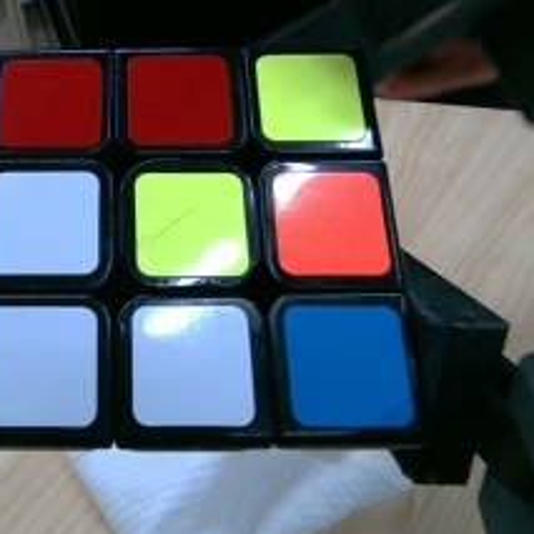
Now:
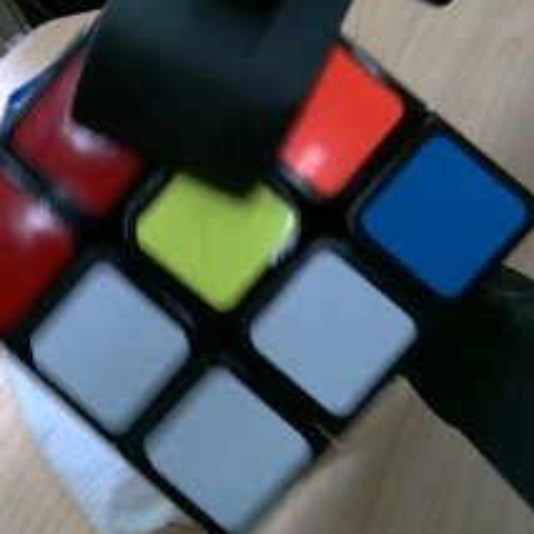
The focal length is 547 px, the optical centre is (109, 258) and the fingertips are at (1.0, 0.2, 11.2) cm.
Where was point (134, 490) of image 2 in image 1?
[184, 518]
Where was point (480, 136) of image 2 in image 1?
[504, 289]
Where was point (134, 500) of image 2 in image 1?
[181, 527]
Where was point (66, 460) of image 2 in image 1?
[108, 479]
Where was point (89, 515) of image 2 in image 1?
out of view
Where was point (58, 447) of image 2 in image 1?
[103, 467]
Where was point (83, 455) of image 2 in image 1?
[130, 476]
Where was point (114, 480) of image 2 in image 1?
[165, 505]
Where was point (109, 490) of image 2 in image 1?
[157, 513]
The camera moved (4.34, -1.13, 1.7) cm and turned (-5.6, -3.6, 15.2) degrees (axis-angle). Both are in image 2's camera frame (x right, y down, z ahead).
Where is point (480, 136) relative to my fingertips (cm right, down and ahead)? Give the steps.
In image 1: (504, 289)
Lens distortion: small
Without the rotation = (504, 289) rotated by (5.6, 3.6, -15.2) degrees = (549, 121)
Shift in x = 549 - 480 = 69 px
Pixels from centre = 549 - 109 = 440 px
Depth = (focal length * move right - pixels from centre * move ahead) / shift = (547 * 4.34 - 440 * 1.7) / 69 = (2373.98 - 748) / 69 = 1625.98 / 69 = 23.6 cm
Right of the camera ~ 16.2 cm
Down from the camera ~ -5.3 cm
From the fingertips = (right, down, depth) - fingertips = (16.2, -5.3, 23.6) - (1.0, 0.2, 11.2) = (15.2, -5.5, 12.4) cm
Between the fingers? no
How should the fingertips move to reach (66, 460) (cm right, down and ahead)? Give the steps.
In image 1: (108, 479)
Lens distortion: small
Without the rotation = (108, 479) rotated by (5.6, 3.6, -15.2) degrees = (191, 409)
Shift in x = 191 - 66 = 125 px
Pixels from centre = 191 - 109 = 82 px
Depth = (focal length * move right - pixels from centre * move ahead) / shift = (547 * 4.34 - 82 * 1.7) / 125 = (2373.98 - 139.4) / 125 = 2234.58 / 125 = 17.9 cm
Right of the camera = (x - centre x) * depth / focal length = (66 - 109) * 17.9 / 547 = -1.4 cm
Down from the camera = (y - centre y) * depth / focal length = (460 - 258) * 17.9 / 547 = 6.6 cm
From the fingertips = (right, down, depth) - fingertips = (-1.4, 6.6, 17.9) - (1.0, 0.2, 11.2) = (-2.4, 6.4, 6.7) cm
Between the fingers? no
